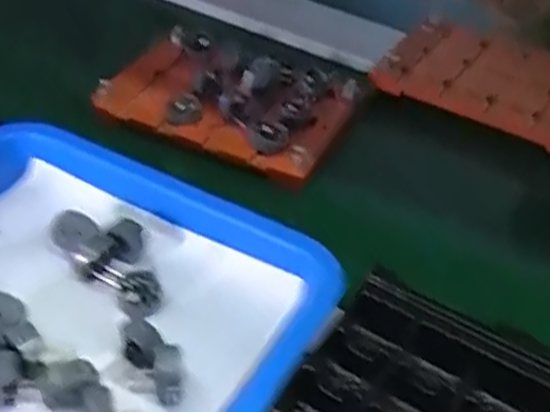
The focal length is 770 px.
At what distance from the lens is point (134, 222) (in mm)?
477

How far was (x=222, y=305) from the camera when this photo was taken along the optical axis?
0.462m

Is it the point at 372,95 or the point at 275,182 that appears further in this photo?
the point at 372,95

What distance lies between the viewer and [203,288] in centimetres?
47.1

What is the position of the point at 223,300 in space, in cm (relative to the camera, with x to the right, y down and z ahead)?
(-3.1, 5.7, 46.5)

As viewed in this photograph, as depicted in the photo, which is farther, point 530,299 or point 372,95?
point 530,299

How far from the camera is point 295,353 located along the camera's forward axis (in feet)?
1.354

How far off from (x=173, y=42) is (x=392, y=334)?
395 millimetres

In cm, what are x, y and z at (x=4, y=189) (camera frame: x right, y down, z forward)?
(-18.0, -1.1, 51.0)

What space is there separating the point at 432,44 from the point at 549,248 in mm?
636

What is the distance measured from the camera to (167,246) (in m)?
0.482

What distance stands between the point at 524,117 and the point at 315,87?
7.12 inches

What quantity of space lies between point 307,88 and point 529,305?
0.786 metres

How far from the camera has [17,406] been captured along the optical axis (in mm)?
392

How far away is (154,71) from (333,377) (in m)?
0.365

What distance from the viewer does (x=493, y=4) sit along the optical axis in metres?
0.990

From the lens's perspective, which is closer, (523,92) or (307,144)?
(307,144)

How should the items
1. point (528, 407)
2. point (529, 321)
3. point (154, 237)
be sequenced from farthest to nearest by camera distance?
point (529, 321), point (154, 237), point (528, 407)

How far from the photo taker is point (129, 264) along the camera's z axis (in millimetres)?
466

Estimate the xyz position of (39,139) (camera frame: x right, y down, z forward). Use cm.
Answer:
(-16.2, -4.5, 52.6)

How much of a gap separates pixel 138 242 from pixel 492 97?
37.0 cm

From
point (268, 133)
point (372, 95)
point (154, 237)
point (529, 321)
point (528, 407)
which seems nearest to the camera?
point (528, 407)

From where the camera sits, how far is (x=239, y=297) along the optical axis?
467 millimetres
